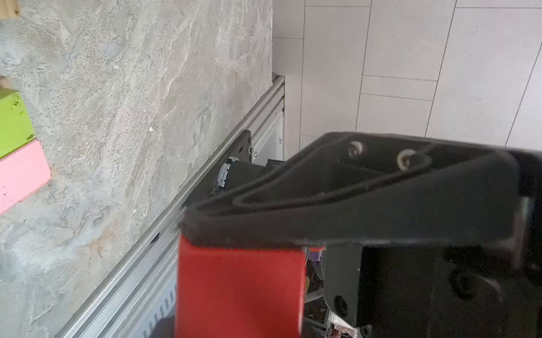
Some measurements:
Tell me the distance between the camera and the surface at column 297, row 219. (Unit: millimeters) Answer: 83
What depth does the camera see the surface at column 399, row 296 at? (Unit: millimeters) Answer: 129
Work out how far the surface at column 207, row 96 is from the surface at column 27, row 311. (Unit: millimeters) Answer: 301
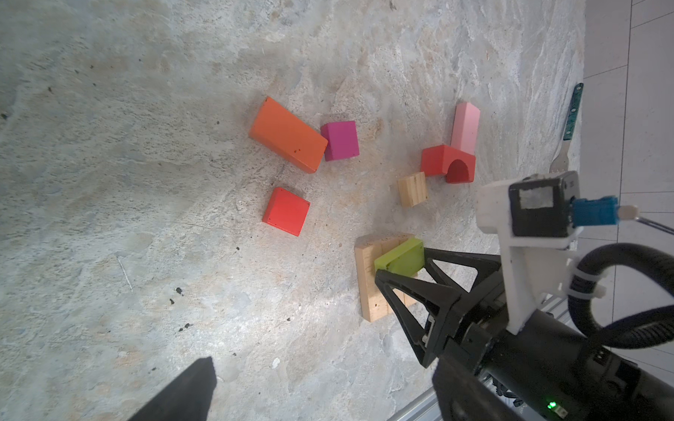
Tell me the distance between the camera and the surface at column 469, row 379. (Unit: millimeters) Answer: 78
What depth does the camera see the surface at column 426, row 214 at? (Unit: millimeters) Answer: 317
Work out how far the surface at column 394, row 239 is from the surface at column 259, row 191. (Unit: millimeters) Answer: 148
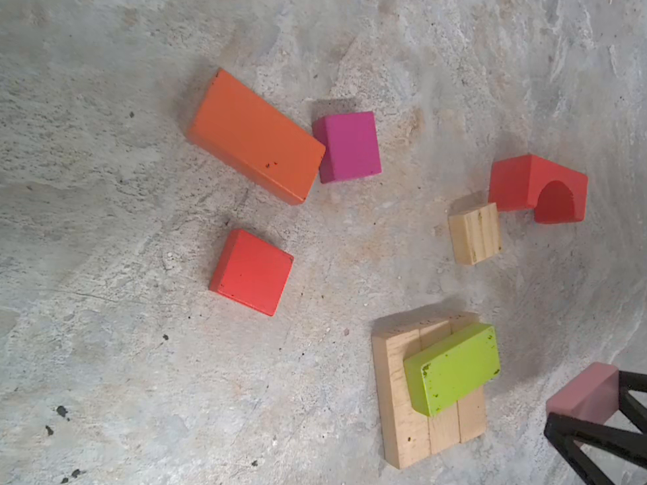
Tell me the distance between the camera and the surface at column 29, row 162. (Unit: millimeters) Answer: 176
What depth does the camera see the surface at column 476, row 249 at? (Unit: millimeters) Answer: 279
Work out how far the surface at column 400, row 355 is from the surface at column 29, row 162. (Unit: millimeters) Answer: 197
